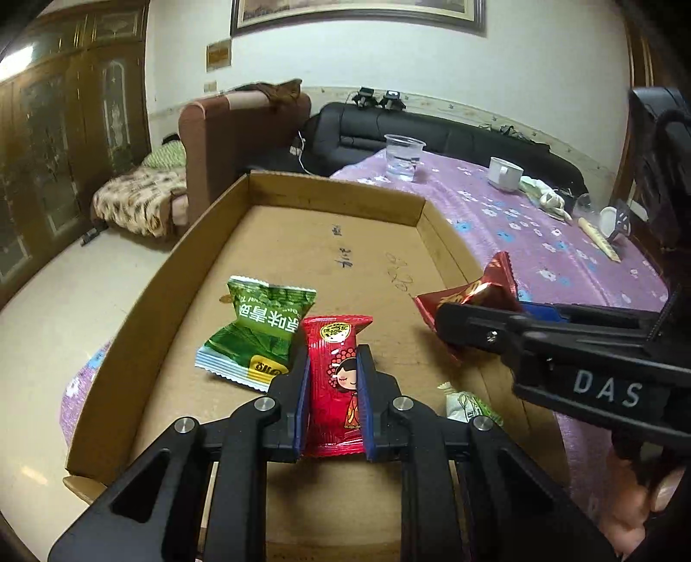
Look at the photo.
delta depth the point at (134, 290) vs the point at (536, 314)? Roughly 1.144 metres farther from the camera.
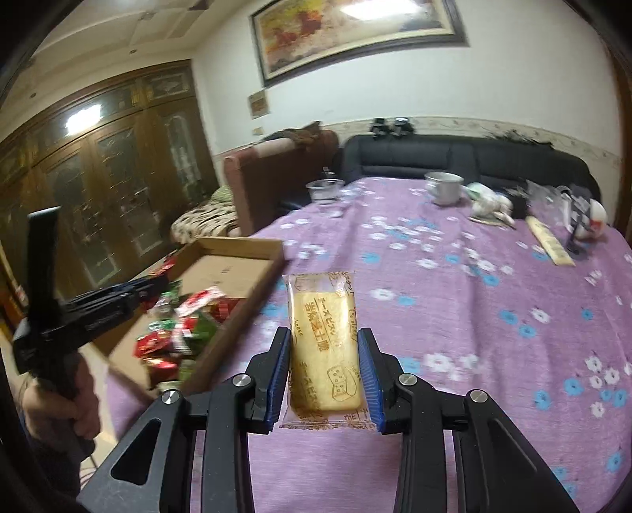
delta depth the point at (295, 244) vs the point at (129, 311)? Roughly 0.307 metres farther from the camera.
